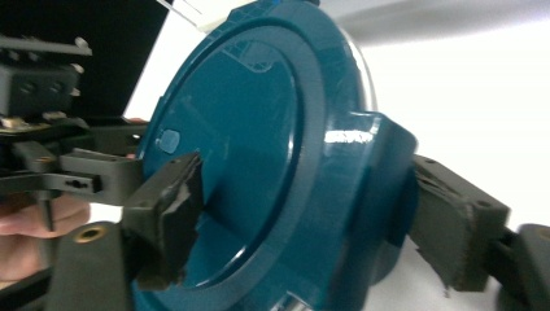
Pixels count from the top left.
Operator: I want to know how far the container near (260,161) is from pixel (398,162). [inches]
Robot: 1.4 inches
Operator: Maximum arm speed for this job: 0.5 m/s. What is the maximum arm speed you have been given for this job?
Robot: 0.5 m/s
Operator: Work out how far pixel (523,230) is from the camera's viewpoint. [inches]
Robot: 2.3 inches
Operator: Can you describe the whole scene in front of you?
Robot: A glossy dark teal, rounded object that looks like a container or its lid fills the middle of my view, tilted at an angle. Black gripper parts are on both sides of it, and part of a hand shows at the left edge. The background is mostly a pale white or grey surface, with a black area at the upper left.
Operator: What distance is the container near (260,161) from the camera at in inches?
Robot: 3.2 inches
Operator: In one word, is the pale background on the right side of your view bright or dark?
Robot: Bright
